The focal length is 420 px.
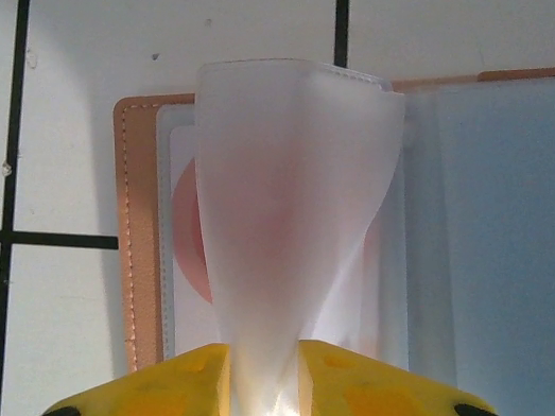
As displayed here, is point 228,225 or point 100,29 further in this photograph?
point 100,29

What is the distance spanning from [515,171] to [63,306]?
136 millimetres

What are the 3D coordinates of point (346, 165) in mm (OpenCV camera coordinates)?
(18, -11, 110)

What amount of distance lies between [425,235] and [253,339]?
0.184ft

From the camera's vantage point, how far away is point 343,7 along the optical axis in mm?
123

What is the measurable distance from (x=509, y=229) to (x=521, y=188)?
0.039 feet

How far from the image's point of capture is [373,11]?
12.3 cm

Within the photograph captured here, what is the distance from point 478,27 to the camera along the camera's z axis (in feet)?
0.399

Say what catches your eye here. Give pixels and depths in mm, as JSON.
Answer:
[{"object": "card holder", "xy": [140, 259], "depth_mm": 121}, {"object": "reddish card", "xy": [188, 236], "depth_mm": 120}]

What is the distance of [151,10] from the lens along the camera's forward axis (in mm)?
126

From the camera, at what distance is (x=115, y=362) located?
0.396 feet

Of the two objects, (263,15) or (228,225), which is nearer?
(228,225)

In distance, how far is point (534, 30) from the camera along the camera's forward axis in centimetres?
12.1

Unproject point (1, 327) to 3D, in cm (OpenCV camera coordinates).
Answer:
(-8.5, 3.7, 12.3)

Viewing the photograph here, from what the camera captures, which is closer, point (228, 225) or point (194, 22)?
point (228, 225)

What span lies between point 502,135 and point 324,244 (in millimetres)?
60

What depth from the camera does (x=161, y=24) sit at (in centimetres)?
12.6

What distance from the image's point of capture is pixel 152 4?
0.126 metres
